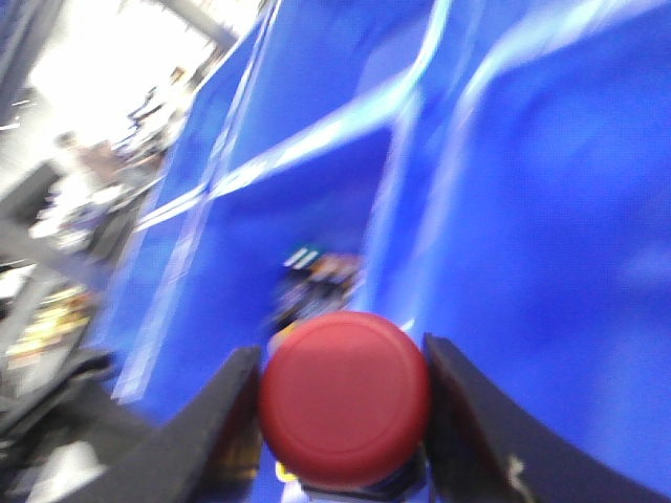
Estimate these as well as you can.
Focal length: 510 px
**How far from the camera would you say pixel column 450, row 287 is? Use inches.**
9.3

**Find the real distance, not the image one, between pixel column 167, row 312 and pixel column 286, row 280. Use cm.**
14.4

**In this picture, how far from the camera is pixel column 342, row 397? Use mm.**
95

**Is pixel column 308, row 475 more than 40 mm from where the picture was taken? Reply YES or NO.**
YES

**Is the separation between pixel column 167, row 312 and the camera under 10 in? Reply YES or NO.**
NO

